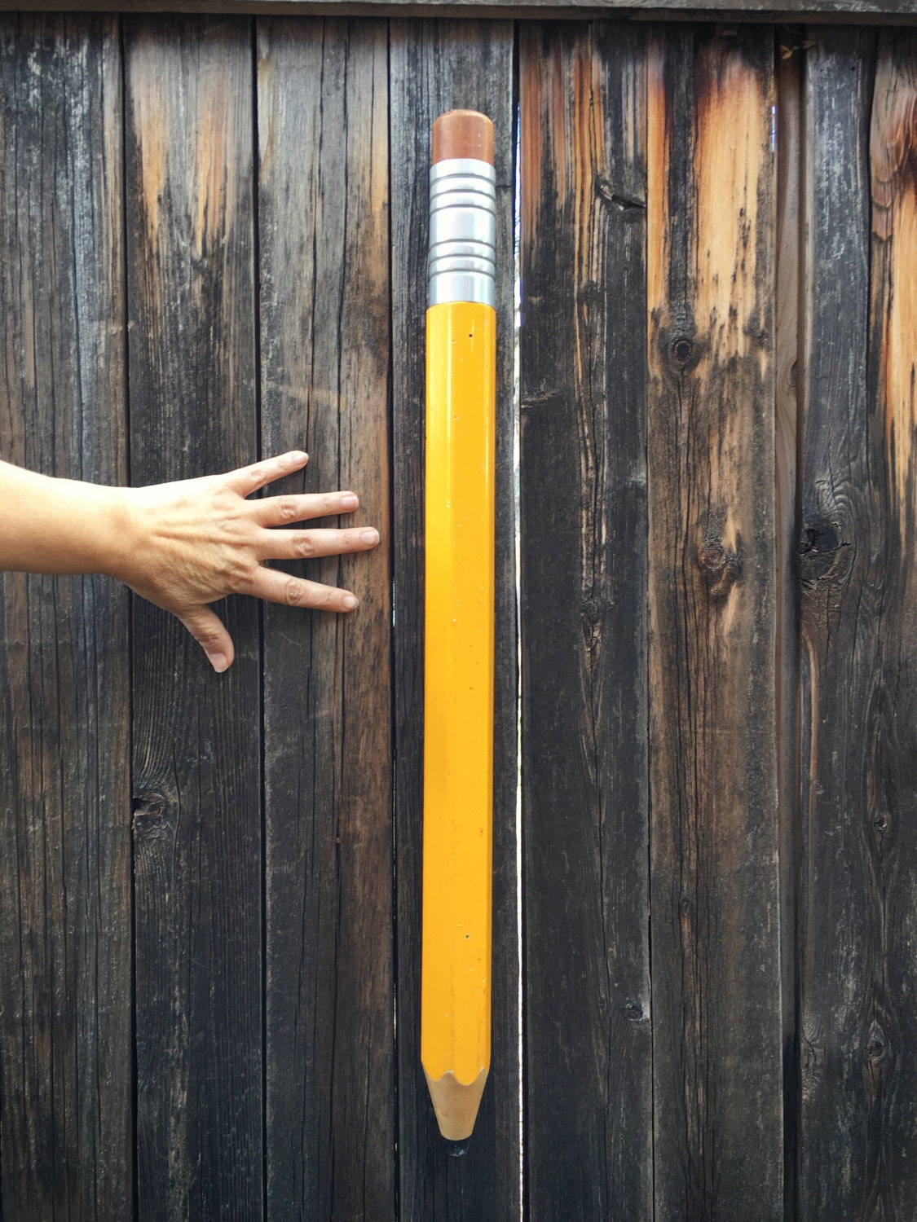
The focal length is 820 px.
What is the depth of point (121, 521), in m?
0.54
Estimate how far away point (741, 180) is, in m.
0.62
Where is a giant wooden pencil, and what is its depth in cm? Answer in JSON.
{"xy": [457, 623], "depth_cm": 53.3}
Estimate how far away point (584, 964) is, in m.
0.61
